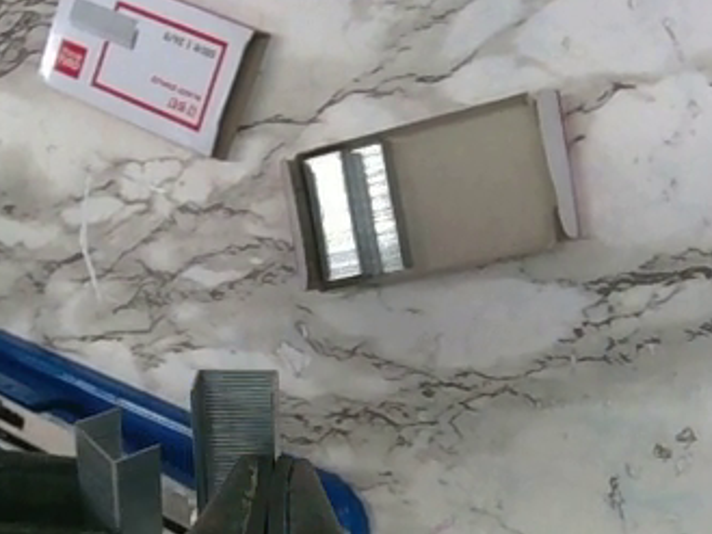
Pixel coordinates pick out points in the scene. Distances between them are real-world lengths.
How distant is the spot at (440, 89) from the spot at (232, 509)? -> 17.3 cm
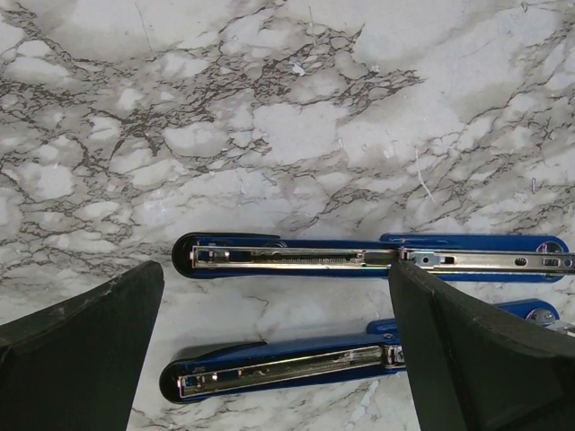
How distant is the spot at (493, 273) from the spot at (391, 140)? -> 11.5 cm
